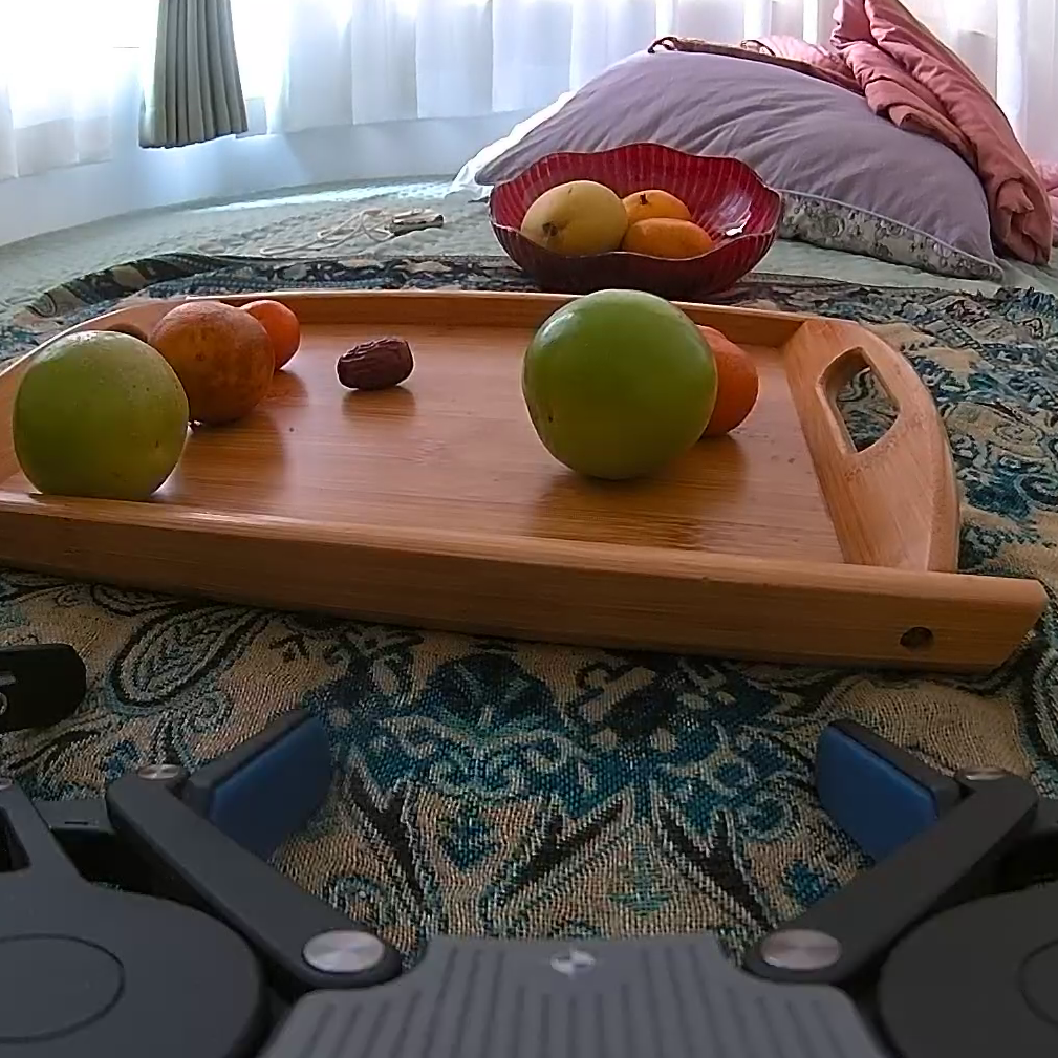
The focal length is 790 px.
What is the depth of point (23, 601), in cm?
18.9
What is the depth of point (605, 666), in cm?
17.9
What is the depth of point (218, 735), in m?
0.151
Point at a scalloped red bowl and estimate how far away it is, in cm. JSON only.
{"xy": [634, 271], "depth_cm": 48.3}
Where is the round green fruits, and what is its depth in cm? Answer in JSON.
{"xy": [620, 385], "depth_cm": 21.7}
